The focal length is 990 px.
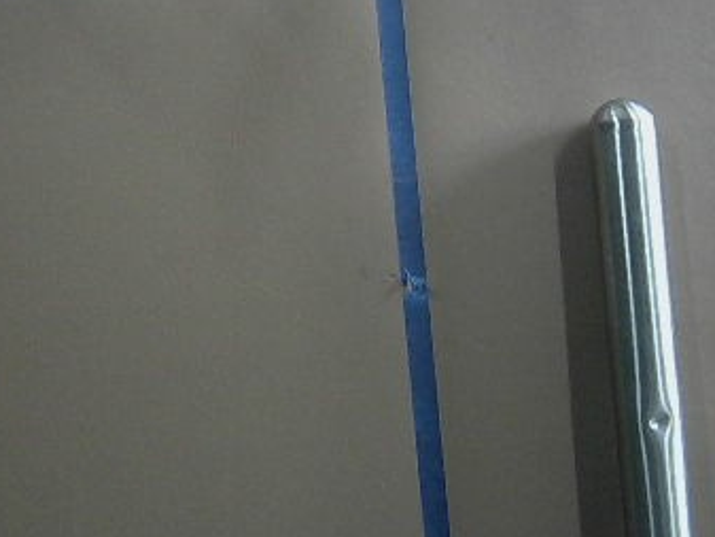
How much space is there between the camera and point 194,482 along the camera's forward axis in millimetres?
389

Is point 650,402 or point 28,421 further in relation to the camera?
point 28,421

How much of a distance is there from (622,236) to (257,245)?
0.452ft

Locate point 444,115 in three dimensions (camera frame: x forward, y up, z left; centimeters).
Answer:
(37.7, 5.9, -3.4)

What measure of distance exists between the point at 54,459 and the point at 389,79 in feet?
0.638

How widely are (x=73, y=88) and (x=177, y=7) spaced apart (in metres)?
0.050

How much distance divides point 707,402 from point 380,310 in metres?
0.131

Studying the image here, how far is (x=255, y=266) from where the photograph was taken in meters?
0.382

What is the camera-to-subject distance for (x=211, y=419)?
38.7cm

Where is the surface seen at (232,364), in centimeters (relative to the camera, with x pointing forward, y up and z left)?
(38.5, -3.6, 4.8)

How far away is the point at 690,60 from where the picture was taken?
37.4 cm

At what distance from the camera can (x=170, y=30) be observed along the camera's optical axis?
1.232 ft

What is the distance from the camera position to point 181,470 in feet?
1.274

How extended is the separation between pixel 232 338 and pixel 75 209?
0.256ft

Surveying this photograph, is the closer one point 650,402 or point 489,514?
point 650,402

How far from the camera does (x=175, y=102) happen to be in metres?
0.378

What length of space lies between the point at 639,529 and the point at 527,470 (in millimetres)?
46

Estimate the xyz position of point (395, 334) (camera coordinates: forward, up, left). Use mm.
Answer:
(383, -25, -15)

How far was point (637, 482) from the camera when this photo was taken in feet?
1.210

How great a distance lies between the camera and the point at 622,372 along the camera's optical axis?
369mm
